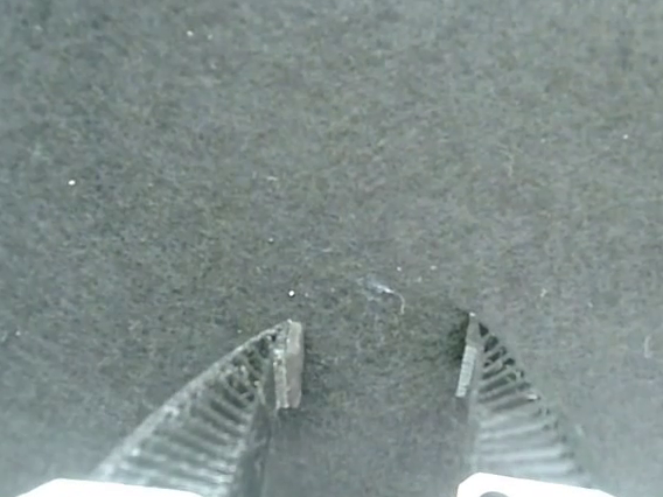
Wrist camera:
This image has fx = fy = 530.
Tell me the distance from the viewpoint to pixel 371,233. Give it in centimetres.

~13.8 cm

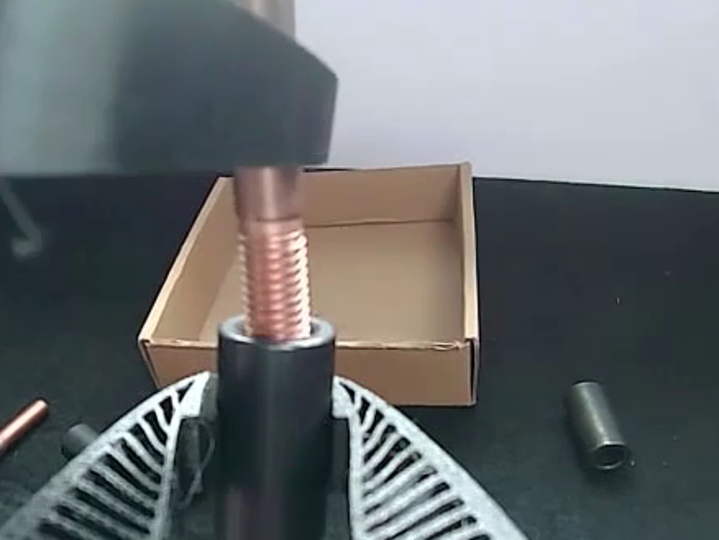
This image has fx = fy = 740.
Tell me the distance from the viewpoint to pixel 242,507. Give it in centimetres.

~12.0 cm

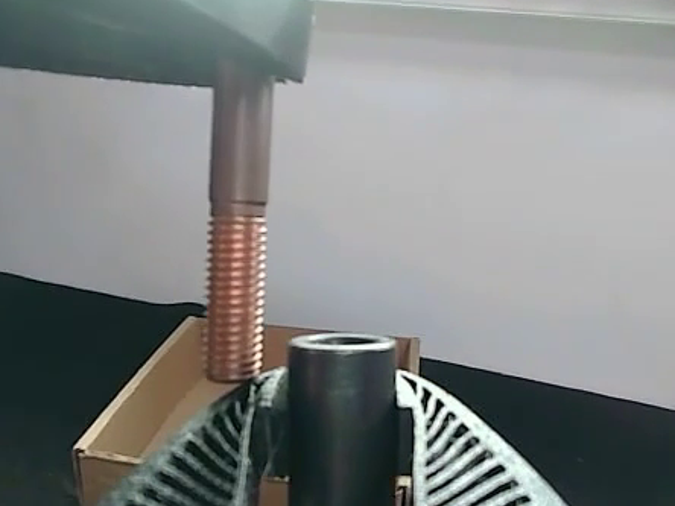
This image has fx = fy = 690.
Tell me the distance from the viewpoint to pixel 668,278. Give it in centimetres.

~43.9 cm

